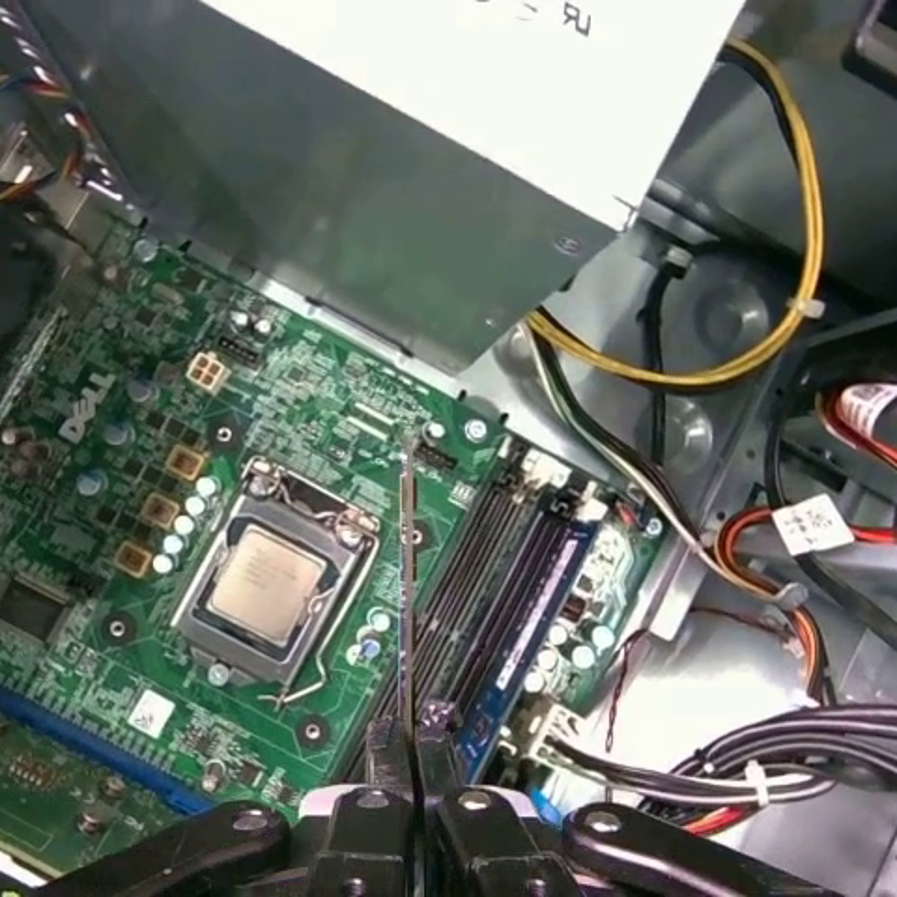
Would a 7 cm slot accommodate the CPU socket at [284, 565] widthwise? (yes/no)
Yes.
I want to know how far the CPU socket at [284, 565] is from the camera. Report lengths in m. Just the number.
0.250
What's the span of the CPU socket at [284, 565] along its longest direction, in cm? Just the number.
7.1
